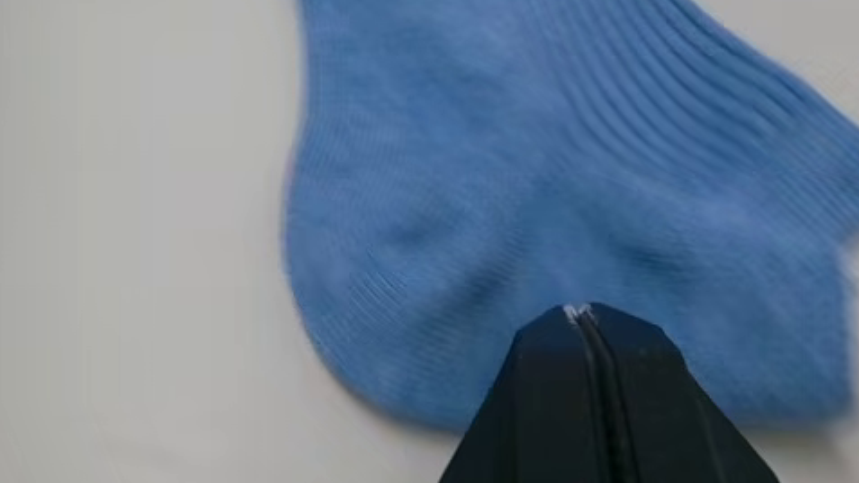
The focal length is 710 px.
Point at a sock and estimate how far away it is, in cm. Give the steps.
Location: (535, 132)
Edge pixels: (302, 127), (846, 121)
Apparent size = sqrt((846 - 302)**2 + (127 - 121)**2) = 544 px
True size ~ 9.4 cm
Distance = focal length * true size / apparent size = 710 * 9.4 / 544 = 12.3 cm
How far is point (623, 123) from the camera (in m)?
0.122
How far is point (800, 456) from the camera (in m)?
0.093
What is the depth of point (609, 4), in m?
0.137
